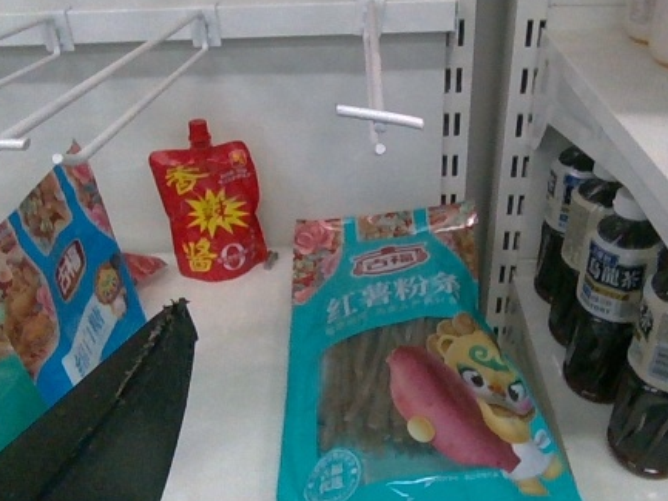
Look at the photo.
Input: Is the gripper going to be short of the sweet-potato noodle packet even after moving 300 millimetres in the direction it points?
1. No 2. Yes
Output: 1. No
